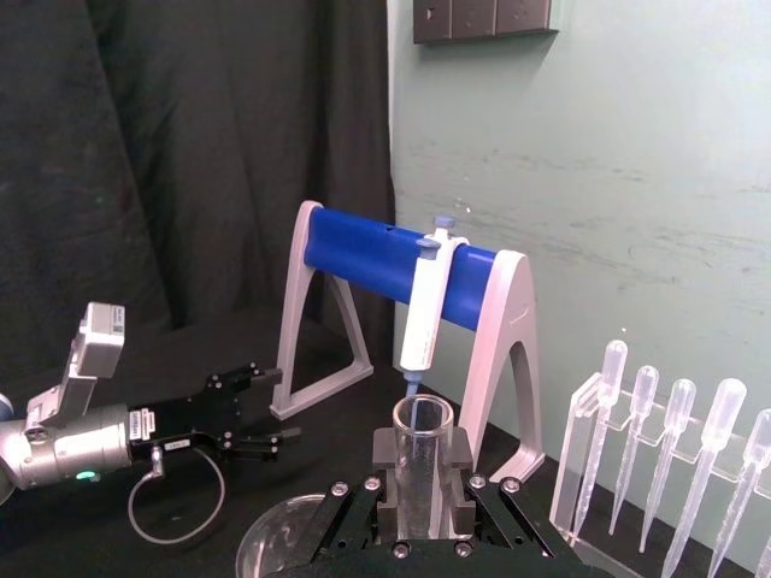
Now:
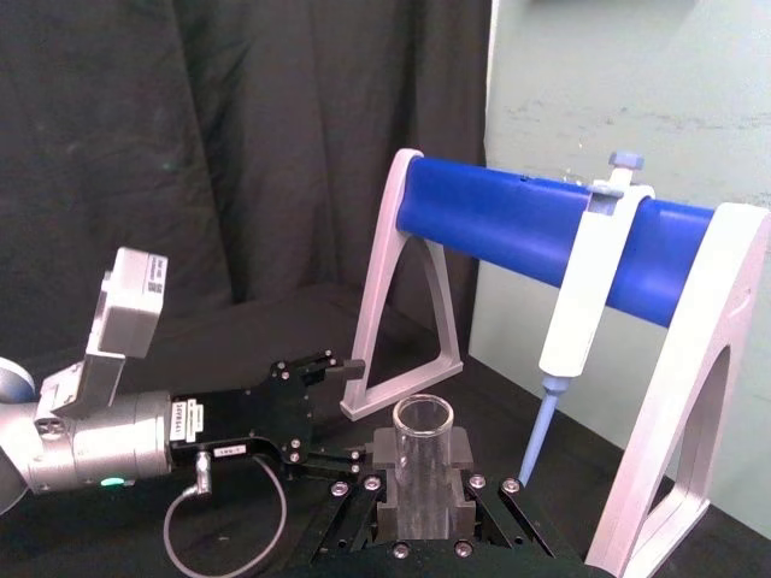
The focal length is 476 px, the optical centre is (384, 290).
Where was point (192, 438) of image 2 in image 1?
[146, 437]
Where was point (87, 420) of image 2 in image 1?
[64, 429]
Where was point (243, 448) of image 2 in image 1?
[188, 442]
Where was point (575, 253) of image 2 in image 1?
[414, 285]
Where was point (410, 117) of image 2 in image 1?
[324, 154]
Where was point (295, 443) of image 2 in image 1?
[228, 435]
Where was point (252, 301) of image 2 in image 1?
[190, 325]
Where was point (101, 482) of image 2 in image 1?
[77, 475]
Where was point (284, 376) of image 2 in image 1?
[218, 385]
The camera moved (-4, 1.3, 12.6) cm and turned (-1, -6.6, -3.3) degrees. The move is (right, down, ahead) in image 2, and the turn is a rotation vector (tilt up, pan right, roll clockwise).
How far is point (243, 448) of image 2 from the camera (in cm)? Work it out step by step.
In image 1: (188, 442)
Lens distortion: small
With the camera's turn undone = (188, 442) rotated by (1, 6.6, 3.3) degrees = (243, 418)
Disparity in y = 418 − 448 = -30 px
Pixels from centre = 418 − 290 = 128 px
Depth = (focal length × move down − pixels from centre × move ahead) ÷ disparity = (476 × 1.3 − 128 × 12.6) ÷ (-30) = (618.8 − 1612.8) ÷ (-30) = -994 ÷ (-30) = 33.1 cm
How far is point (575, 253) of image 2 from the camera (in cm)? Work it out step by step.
In image 1: (414, 285)
Lens distortion: small
With the camera's turn undone = (414, 285) rotated by (1, 6.6, 3.3) degrees = (470, 280)
Disparity in x = 470 − 575 = -105 px
Pixels from centre = 470 − 384 = 86 px
Depth = (focal length × move right − pixels from centre × move ahead) ÷ disparity = (476 × (-4) − 86 × 12.6) ÷ (-105) = (-1904 − 1083.6) ÷ (-105) = -2987.6 ÷ (-105) = 28.5 cm
